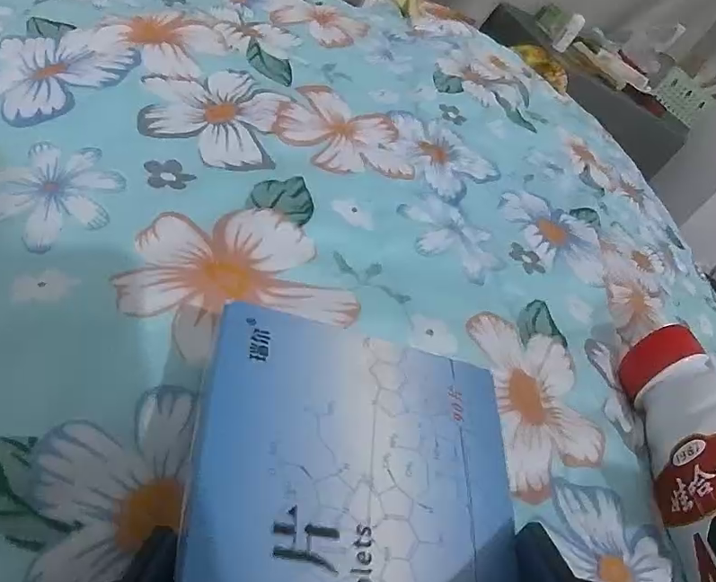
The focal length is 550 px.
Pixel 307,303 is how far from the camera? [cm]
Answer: 16.8 centimeters
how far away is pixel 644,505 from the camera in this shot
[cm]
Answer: 17.5 centimeters
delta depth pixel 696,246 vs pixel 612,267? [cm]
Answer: 123.5 centimeters
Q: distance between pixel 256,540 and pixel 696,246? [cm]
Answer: 181.2 centimeters
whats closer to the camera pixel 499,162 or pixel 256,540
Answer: pixel 256,540
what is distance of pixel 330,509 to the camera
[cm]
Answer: 9.1 centimeters
